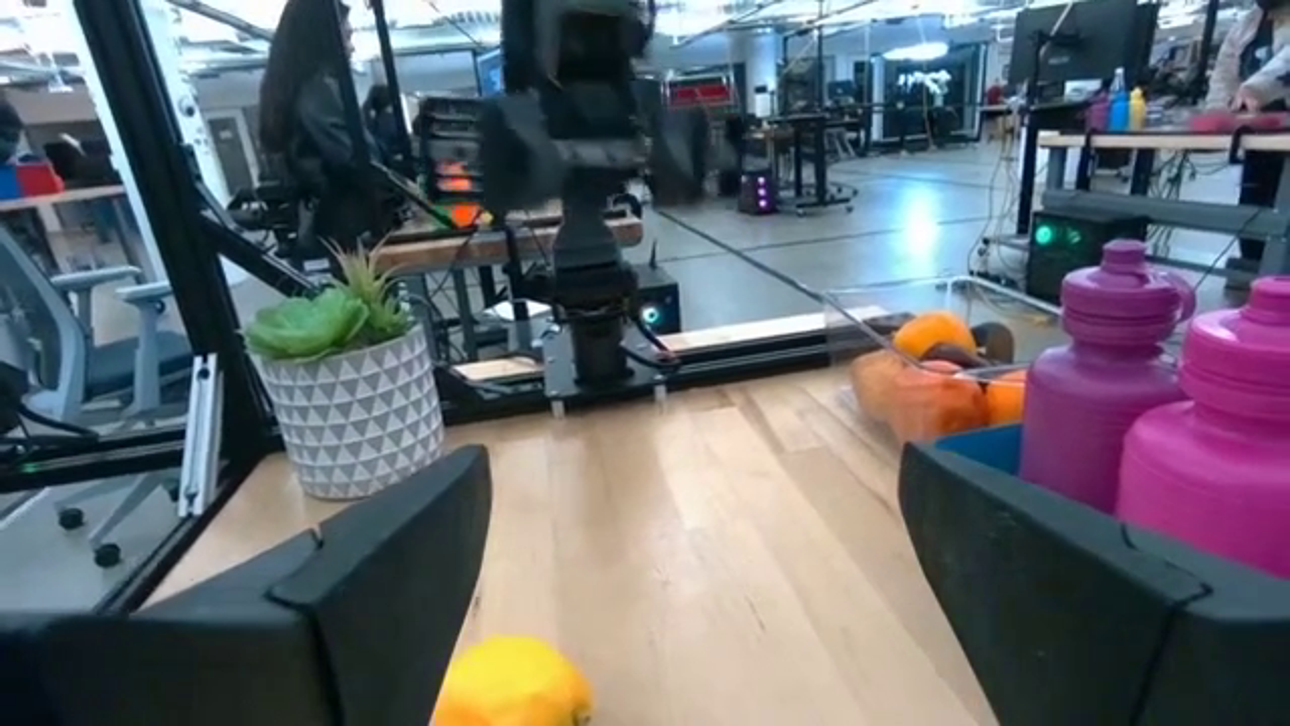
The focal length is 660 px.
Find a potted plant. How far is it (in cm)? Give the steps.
Location: (337, 341)
Endpoints: (272, 400), (425, 344)
Size in the image = √((425 - 272)² + (400 - 344)²) = 163 px
True size ≈ 12.6 cm
Depth = focal length × true size / size in the image = 660 × 12.6 / 163 = 51.0 cm
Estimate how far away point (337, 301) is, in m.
0.538
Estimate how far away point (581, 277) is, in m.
0.639
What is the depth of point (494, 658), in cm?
30.1
